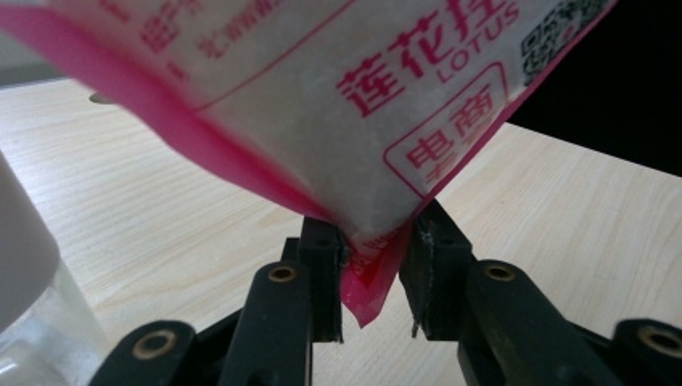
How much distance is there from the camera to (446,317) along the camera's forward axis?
77 millimetres

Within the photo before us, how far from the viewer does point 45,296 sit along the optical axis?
0.265ft

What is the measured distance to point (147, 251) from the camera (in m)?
0.18

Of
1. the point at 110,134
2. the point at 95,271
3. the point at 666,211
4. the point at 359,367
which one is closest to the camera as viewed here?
the point at 359,367

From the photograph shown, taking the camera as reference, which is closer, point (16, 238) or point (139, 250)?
point (16, 238)

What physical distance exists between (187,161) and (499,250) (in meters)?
0.21

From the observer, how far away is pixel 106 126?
29.0 cm

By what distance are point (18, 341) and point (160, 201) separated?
0.15 meters

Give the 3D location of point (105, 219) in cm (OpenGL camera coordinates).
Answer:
(-13.4, -1.5, -19.7)

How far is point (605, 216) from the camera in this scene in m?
0.23

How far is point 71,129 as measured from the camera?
0.28 metres

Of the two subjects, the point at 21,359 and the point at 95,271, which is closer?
the point at 21,359

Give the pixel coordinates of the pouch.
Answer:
(378, 272)

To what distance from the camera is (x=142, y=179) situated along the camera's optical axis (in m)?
0.23

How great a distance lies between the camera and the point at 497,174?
26.7 centimetres

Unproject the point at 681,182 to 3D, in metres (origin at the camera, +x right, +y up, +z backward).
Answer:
(0.269, 0.009, -0.275)

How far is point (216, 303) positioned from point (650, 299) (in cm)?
21.4

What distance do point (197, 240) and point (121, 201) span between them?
6.3cm
